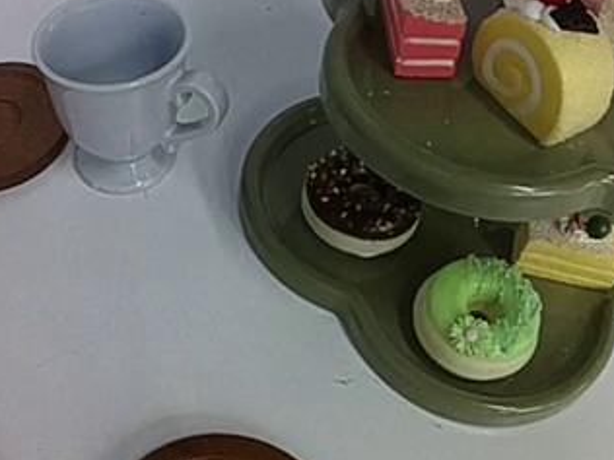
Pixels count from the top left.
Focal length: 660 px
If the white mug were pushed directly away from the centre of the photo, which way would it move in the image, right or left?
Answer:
Left
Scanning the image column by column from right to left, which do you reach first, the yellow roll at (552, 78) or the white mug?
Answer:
The yellow roll
